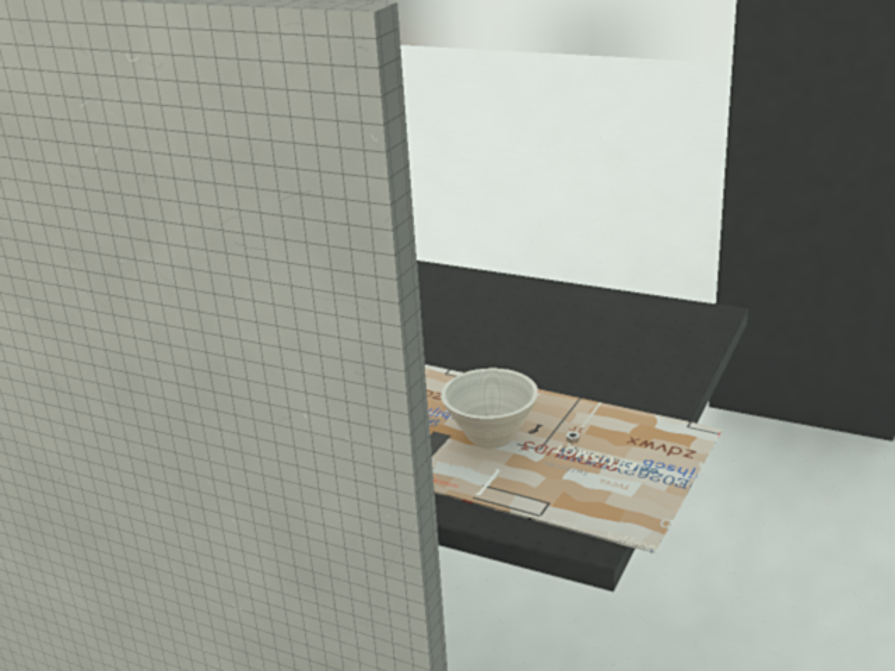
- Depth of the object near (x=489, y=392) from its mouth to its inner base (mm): 52
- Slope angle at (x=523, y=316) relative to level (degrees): 0
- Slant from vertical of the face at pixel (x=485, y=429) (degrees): 26
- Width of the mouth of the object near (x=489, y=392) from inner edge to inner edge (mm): 96
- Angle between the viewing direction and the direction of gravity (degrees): 62
